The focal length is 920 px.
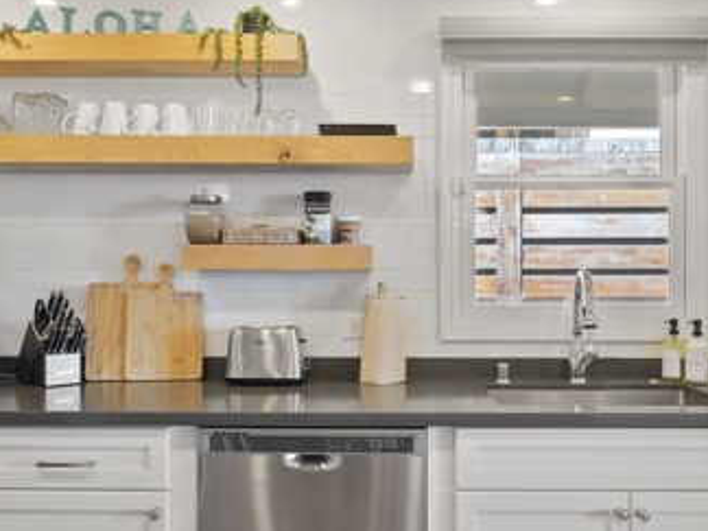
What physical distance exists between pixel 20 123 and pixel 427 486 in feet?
5.91

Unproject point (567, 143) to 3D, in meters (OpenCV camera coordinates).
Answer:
(0.75, -0.42, 3.17)

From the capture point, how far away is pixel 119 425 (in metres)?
2.43

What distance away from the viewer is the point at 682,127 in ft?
10.3

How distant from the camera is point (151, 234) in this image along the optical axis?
3199mm

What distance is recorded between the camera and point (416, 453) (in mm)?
2393

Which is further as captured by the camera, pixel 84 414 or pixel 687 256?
pixel 687 256

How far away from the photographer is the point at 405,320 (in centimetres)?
310

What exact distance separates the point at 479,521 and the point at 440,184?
1.23 metres

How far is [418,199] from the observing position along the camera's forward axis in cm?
318

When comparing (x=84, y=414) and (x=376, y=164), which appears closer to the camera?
(x=84, y=414)

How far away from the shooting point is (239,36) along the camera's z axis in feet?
9.73

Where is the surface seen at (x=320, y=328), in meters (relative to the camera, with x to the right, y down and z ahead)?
(-0.11, 0.22, 3.17)

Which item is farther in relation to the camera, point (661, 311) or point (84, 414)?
point (661, 311)

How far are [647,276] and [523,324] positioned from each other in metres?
0.46

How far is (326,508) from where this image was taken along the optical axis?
239 centimetres

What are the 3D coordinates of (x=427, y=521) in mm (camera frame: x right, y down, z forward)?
(197, 673, 2387)

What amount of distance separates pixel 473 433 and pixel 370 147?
103 cm

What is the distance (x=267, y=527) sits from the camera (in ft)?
7.87

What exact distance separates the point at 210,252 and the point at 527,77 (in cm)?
125

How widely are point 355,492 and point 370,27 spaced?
1.63 metres
